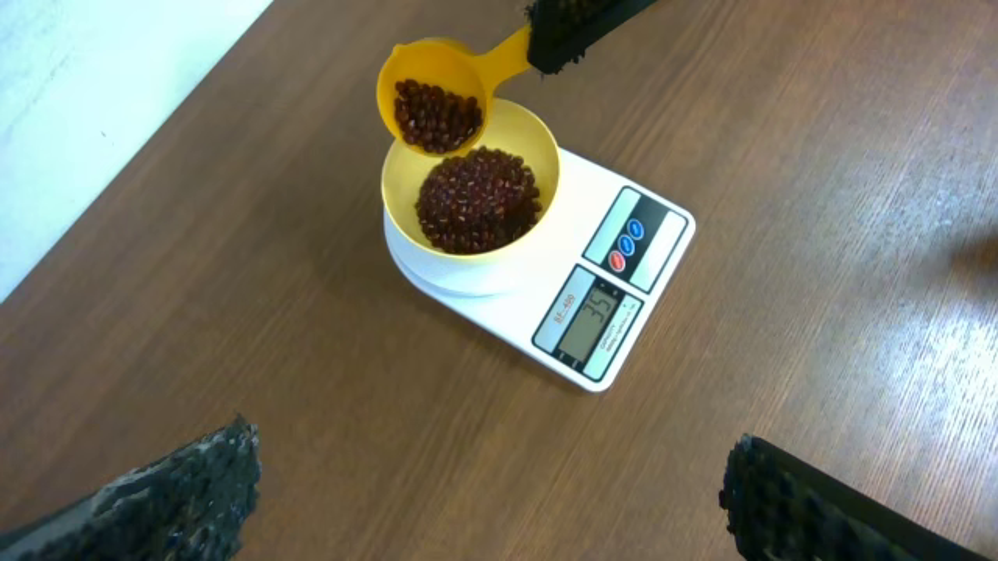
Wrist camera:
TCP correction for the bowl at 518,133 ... 1.3cm to the right, 0.9cm up
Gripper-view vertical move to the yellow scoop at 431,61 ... Up
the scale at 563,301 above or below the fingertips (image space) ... Above
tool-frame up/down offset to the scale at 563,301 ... 9.9cm down
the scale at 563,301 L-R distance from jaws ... 4.5cm to the right
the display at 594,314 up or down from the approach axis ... Down
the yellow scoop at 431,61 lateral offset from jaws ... 3.7cm to the left
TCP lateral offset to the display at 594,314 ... 6.7cm to the right
